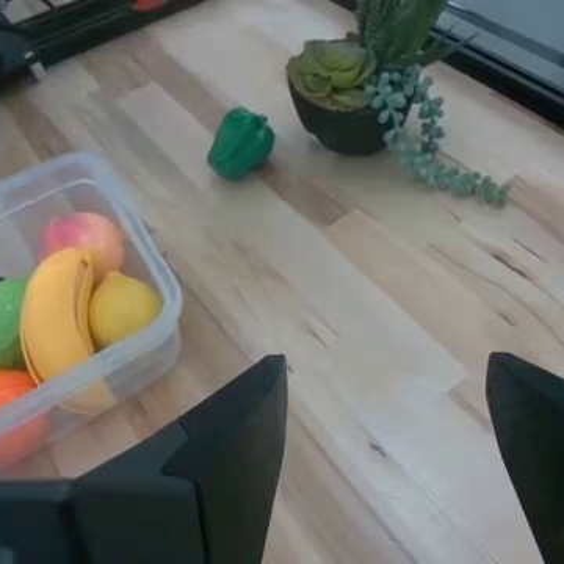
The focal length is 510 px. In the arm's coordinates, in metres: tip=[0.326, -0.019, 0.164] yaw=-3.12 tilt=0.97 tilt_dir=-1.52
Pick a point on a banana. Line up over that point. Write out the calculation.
Banana: pixel (58, 347)
Where the gripper would land: (376, 526)
Error right in the picture: about -0.170 m
Error up in the picture: about 0.083 m
Picture right, in the arm's axes = (cos(yaw), sin(yaw)) = (cos(-3.12), sin(-3.12)) = (-1.000, -0.022)
Picture up, in the arm's axes = (-sin(yaw), cos(yaw)) = (0.022, -1.000)
Move = error right * picture right + error up * picture up = -0.170 * (-1.000, -0.022) + 0.083 * (0.022, -1.000) = (0.172, -0.079) m
Goal = tip + move = (0.326, -0.019) + (0.172, -0.079) = (0.498, -0.098) m
Distance to move = sqrt(0.172^2 + (-0.079)^2) = 0.189 m
Already lined up (within 0.02 m)? 0.189 >= 0.02, so no
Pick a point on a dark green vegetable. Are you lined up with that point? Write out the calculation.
Dark green vegetable: pixel (246, 138)
Where the gripper would land: (376, 526)
Error right in the picture: about -0.089 m
Error up in the picture: about 0.266 m
Picture right, in the arm's axes = (cos(yaw), sin(yaw)) = (cos(-3.12), sin(-3.12)) = (-1.000, -0.022)
Picture up, in the arm's axes = (-sin(yaw), cos(yaw)) = (0.022, -1.000)
Move = error right * picture right + error up * picture up = -0.089 * (-1.000, -0.022) + 0.266 * (0.022, -1.000) = (0.095, -0.264) m
Goal = tip + move = (0.326, -0.019) + (0.095, -0.264) = (0.421, -0.283) m
Distance to move = sqrt(0.095^2 + (-0.264)^2) = 0.281 m
Lined up (within 0.02 m)? 0.281 >= 0.02, so no
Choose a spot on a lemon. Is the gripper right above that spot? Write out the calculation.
Lemon: pixel (124, 310)
Where the gripper would land: (376, 526)
Error right in the picture: about -0.144 m
Error up in the picture: about 0.110 m
Picture right, in the arm's axes = (cos(yaw), sin(yaw)) = (cos(-3.12), sin(-3.12)) = (-1.000, -0.022)
Picture up, in the arm's axes = (-sin(yaw), cos(yaw)) = (0.022, -1.000)
Move = error right * picture right + error up * picture up = -0.144 * (-1.000, -0.022) + 0.110 * (0.022, -1.000) = (0.146, -0.107) m
Goal = tip + move = (0.326, -0.019) + (0.146, -0.107) = (0.472, -0.126) m
Distance to move = sqrt(0.146^2 + (-0.107)^2) = 0.181 m
Lined up (within 0.02 m)? 0.181 >= 0.02, so no
